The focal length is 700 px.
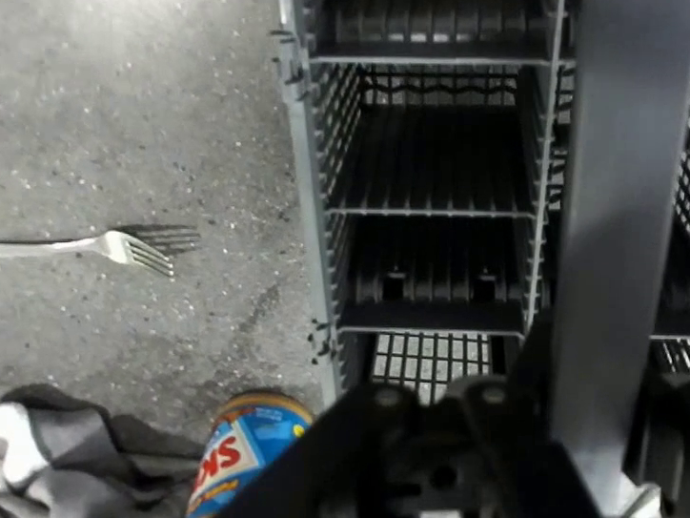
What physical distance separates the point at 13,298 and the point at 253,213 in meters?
0.17

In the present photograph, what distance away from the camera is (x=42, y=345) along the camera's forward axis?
495 millimetres

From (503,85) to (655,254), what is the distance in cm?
24.4

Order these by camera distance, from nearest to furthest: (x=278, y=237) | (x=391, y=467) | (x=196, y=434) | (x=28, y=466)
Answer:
(x=391, y=467), (x=278, y=237), (x=28, y=466), (x=196, y=434)

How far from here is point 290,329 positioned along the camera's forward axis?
47.9cm

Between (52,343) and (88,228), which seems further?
(52,343)

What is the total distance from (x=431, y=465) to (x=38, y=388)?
46.8 centimetres

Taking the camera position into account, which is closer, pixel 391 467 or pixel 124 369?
pixel 391 467

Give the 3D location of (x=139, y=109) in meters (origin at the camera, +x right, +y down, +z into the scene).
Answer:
(-0.108, -0.080, 0.394)

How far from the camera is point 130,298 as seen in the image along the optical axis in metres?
0.47

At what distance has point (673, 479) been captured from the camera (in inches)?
3.82

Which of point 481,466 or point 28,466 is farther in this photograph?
point 28,466

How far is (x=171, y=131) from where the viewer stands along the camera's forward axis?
1.313ft

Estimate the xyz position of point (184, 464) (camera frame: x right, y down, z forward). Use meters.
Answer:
(-0.118, 0.154, 0.536)

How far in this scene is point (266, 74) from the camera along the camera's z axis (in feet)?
1.24

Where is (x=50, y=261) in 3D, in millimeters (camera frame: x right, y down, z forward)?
(-179, 2, 456)

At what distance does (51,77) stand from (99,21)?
0.04 m

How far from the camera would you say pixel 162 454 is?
0.55 m

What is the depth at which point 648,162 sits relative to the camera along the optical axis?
108 mm

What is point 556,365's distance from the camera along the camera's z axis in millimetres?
128

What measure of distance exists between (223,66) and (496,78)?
0.463 ft

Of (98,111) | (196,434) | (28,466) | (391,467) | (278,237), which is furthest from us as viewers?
(196,434)

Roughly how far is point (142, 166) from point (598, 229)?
0.34m
